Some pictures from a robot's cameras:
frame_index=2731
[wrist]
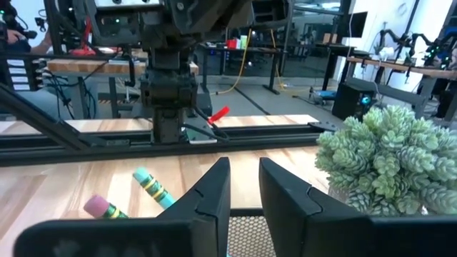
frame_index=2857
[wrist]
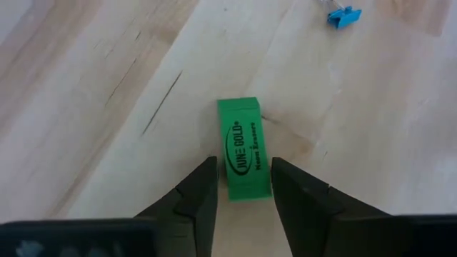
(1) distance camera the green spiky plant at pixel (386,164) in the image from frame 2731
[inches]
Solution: 7.9 in.
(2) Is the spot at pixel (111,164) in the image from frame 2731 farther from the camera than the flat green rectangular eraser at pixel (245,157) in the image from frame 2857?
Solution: Yes.
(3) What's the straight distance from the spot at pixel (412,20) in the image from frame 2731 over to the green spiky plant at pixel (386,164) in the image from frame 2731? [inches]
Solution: 161.5 in.
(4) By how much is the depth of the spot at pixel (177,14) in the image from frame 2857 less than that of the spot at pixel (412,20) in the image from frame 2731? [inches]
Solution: 119.4 in.
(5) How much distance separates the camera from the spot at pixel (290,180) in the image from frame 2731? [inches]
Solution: 3.2 in.
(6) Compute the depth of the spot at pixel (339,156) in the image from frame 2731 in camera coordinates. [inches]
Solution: 9.0 in.
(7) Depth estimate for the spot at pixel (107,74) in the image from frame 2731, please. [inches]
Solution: 49.2 in.
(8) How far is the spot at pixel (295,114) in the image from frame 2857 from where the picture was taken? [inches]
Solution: 4.6 in.
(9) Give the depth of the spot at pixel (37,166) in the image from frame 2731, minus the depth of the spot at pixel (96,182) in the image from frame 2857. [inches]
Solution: 9.4 in.
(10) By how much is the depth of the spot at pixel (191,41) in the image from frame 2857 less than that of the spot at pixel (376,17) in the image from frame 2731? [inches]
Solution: 137.8 in.
